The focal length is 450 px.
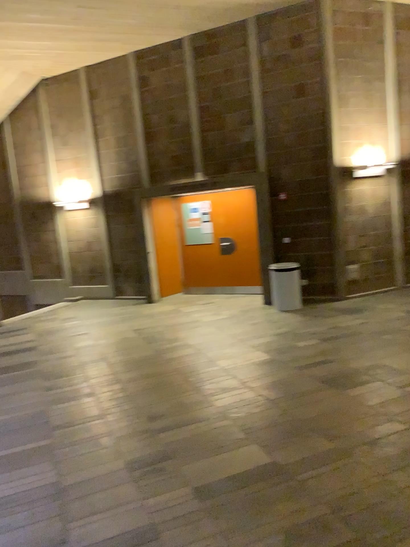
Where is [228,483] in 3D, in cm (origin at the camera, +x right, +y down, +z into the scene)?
(15, 134, 283)

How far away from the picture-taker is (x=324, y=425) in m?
3.42

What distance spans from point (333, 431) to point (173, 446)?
1.18 metres

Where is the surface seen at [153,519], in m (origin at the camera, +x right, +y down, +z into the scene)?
(-0.29, 1.43, 2.58)

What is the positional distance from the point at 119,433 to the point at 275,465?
1.31 metres

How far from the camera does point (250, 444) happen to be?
10.7ft

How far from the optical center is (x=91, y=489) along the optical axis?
290 centimetres

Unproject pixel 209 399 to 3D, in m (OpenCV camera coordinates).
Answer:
(0.05, 1.19, 4.09)

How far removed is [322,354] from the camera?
4.92 meters

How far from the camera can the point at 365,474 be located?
109 inches

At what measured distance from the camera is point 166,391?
14.4 feet

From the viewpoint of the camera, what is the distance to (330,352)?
495 cm

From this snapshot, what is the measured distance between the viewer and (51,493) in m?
2.90

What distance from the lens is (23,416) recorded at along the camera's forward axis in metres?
4.07
